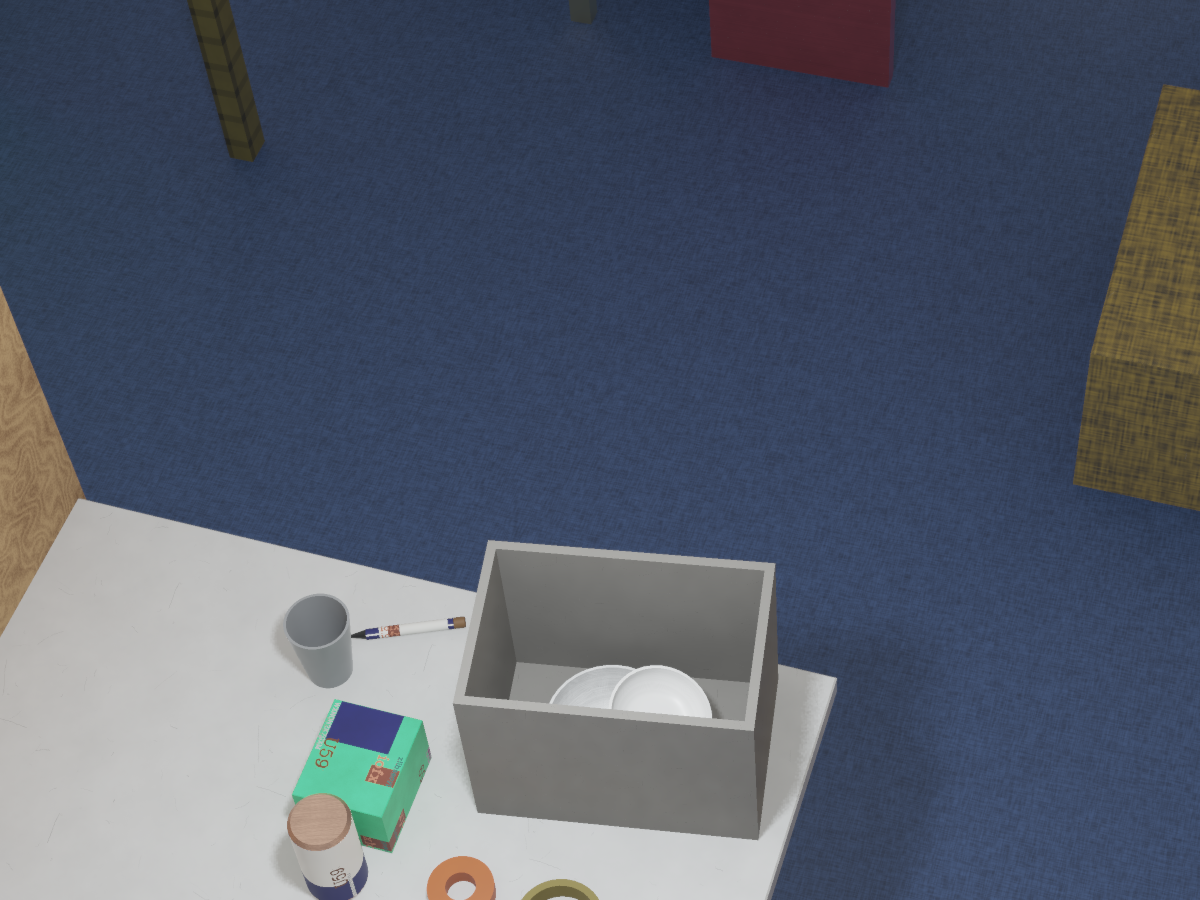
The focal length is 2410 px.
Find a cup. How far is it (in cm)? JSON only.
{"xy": [321, 638], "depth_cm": 268.6}
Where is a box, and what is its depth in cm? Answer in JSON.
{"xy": [368, 768], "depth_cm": 251.8}
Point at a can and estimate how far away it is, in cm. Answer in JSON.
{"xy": [327, 847], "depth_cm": 241.8}
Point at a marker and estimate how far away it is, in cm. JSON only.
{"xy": [411, 628], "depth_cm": 270.2}
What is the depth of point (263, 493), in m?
3.640
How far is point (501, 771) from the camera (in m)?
2.486
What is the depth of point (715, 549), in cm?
351.6
